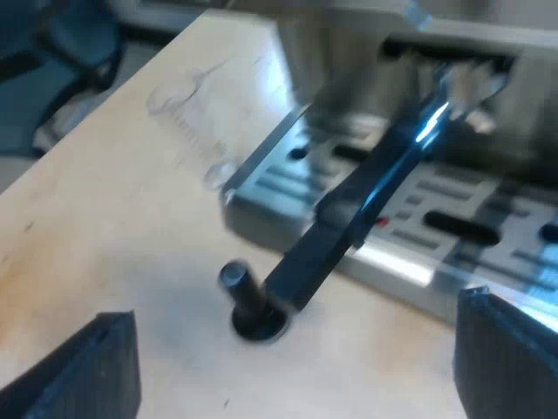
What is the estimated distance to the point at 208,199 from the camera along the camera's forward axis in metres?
0.562

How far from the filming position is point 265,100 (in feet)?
2.104

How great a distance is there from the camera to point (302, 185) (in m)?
0.451

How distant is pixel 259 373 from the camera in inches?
16.41

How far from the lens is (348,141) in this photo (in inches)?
18.42

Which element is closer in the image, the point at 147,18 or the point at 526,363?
the point at 526,363

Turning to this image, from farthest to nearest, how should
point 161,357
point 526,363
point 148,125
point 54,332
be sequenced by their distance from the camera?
point 148,125 → point 54,332 → point 161,357 → point 526,363

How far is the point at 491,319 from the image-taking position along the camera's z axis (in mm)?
94

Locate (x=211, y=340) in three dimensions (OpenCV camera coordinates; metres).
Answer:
(-0.064, 0.102, 0.450)

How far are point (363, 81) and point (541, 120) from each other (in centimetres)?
14.3

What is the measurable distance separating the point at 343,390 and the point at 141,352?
18.5 cm

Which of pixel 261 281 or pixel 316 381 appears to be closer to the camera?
pixel 316 381

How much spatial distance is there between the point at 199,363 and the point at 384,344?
0.499 feet

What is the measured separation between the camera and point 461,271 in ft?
1.161

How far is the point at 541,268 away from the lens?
337 mm

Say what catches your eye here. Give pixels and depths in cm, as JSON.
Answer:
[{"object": "drip tray", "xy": [470, 236], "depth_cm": 36.9}, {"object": "black-knobbed tamper", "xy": [248, 305], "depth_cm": 41.2}]

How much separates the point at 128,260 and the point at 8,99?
1066mm

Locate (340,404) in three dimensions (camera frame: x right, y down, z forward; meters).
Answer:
(0.038, 0.132, 0.382)
